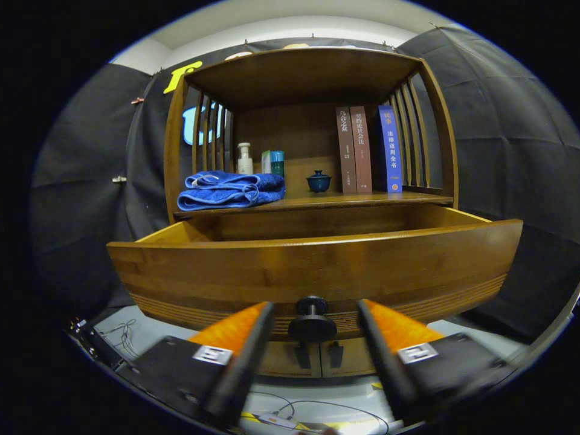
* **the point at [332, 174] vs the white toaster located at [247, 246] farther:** not in frame
* **camera-to-point at [411, 235] distance:** 140 millimeters
* **can see the drawer:** true
